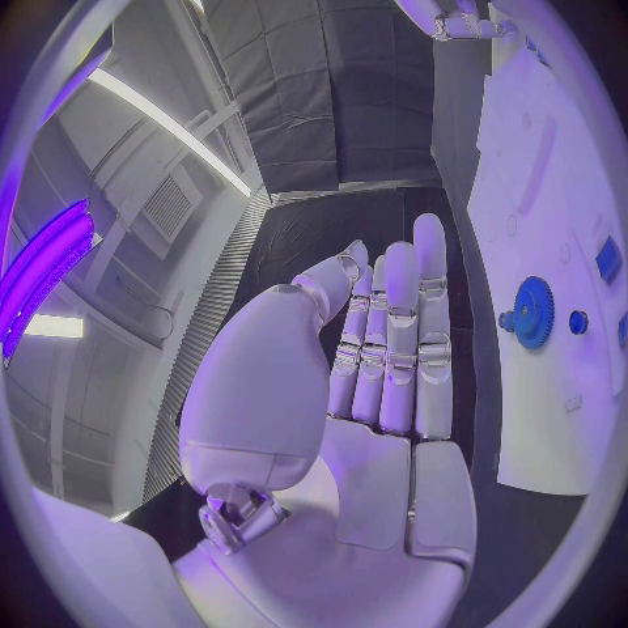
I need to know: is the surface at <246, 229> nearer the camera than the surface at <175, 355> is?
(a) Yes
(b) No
b
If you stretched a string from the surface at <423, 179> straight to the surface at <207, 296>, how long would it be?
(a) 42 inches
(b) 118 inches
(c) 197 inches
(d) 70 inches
d
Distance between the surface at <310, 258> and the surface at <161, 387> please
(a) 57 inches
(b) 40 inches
a
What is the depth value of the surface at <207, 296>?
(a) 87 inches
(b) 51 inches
b
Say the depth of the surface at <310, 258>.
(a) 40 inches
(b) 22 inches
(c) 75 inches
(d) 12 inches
a
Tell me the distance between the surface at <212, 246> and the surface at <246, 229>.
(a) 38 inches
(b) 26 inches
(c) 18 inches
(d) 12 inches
c
